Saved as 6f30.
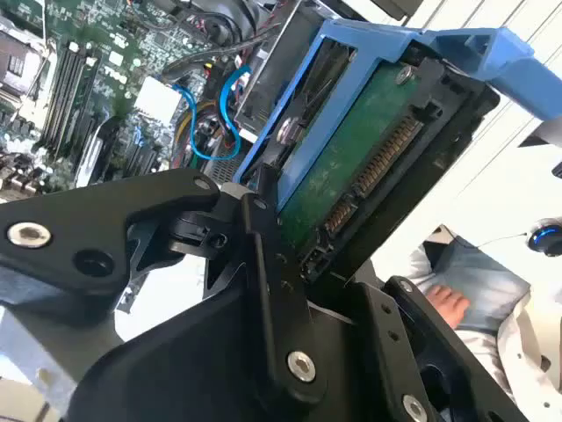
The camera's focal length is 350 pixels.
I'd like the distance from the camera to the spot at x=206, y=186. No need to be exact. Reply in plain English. The estimated depth of the spot at x=206, y=186 from the camera is 110 mm.
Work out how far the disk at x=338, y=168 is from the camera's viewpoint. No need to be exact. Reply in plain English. The disk at x=338, y=168 lies at roughly 113 mm from the camera.
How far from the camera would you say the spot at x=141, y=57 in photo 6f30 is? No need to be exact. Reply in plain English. The photo places the spot at x=141, y=57 in photo 6f30 at a depth of 406 mm.
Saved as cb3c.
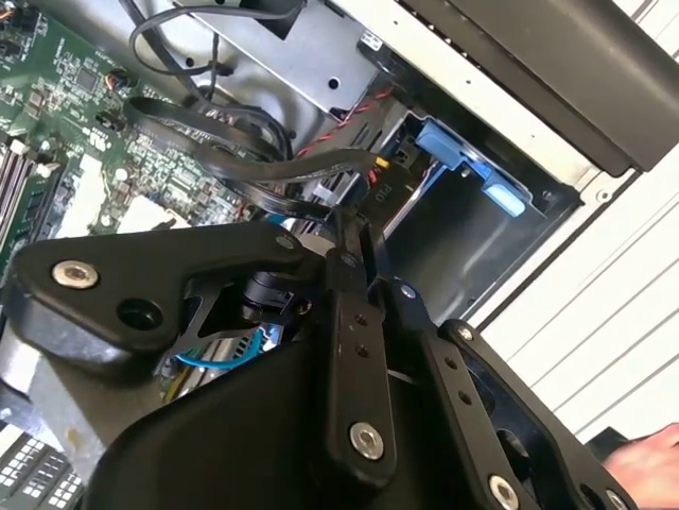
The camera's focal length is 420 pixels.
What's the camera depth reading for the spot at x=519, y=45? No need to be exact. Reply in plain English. Seen from the camera, the spot at x=519, y=45 lies at a depth of 126 mm.
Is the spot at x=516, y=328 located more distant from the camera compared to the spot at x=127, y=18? yep
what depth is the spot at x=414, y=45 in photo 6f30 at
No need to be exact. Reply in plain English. The camera depth at the spot at x=414, y=45 in photo 6f30 is 99 mm.
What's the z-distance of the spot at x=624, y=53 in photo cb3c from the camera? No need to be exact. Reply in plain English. The camera is separated from the spot at x=624, y=53 in photo cb3c by 127 mm.
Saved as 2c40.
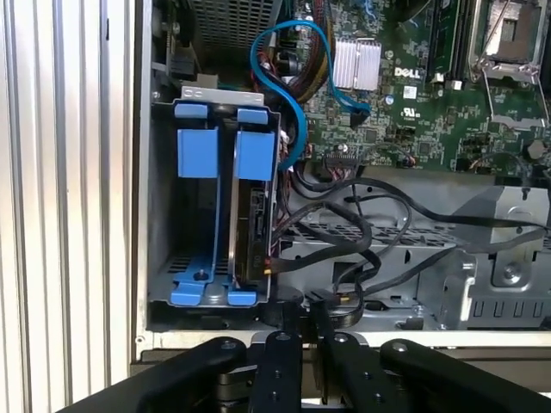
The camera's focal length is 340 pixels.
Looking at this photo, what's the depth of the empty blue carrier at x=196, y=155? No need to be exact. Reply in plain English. The range from the camera to the empty blue carrier at x=196, y=155 is 185 mm.
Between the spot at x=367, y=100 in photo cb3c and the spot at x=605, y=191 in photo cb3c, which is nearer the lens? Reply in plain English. Between the spot at x=367, y=100 in photo cb3c and the spot at x=605, y=191 in photo cb3c, the nearer to the camera turns out to be the spot at x=605, y=191 in photo cb3c.
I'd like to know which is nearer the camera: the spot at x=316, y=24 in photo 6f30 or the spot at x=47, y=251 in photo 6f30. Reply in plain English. Comparing how far the spot at x=316, y=24 in photo 6f30 and the spot at x=47, y=251 in photo 6f30 are from the camera, the nearer is the spot at x=47, y=251 in photo 6f30.
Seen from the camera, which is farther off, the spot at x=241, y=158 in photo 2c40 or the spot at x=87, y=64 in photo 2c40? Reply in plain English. Seen from the camera, of the spot at x=241, y=158 in photo 2c40 and the spot at x=87, y=64 in photo 2c40 the further one is the spot at x=87, y=64 in photo 2c40.
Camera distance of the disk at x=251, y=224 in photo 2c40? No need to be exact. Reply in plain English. Measured from the camera, the disk at x=251, y=224 in photo 2c40 is 200 mm away.
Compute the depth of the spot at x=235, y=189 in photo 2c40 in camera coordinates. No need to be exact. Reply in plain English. The spot at x=235, y=189 in photo 2c40 sits 197 mm from the camera.
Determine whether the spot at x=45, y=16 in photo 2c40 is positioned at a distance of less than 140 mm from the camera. nope
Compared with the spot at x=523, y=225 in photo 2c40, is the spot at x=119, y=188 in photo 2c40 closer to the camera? nope
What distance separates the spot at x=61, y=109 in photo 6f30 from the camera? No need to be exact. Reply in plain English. From where the picture was taken, the spot at x=61, y=109 in photo 6f30 is about 426 mm away.
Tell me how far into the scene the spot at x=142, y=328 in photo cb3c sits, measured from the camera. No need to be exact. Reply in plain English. The estimated depth of the spot at x=142, y=328 in photo cb3c from the camera is 71 mm.
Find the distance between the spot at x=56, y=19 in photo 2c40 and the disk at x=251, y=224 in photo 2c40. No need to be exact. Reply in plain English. The 3D distance between the spot at x=56, y=19 in photo 2c40 and the disk at x=251, y=224 in photo 2c40 comes to 271 mm.
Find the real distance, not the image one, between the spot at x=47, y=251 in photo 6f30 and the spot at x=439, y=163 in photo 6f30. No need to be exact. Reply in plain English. Measured point to point, the spot at x=47, y=251 in photo 6f30 and the spot at x=439, y=163 in photo 6f30 are 91 mm apart.
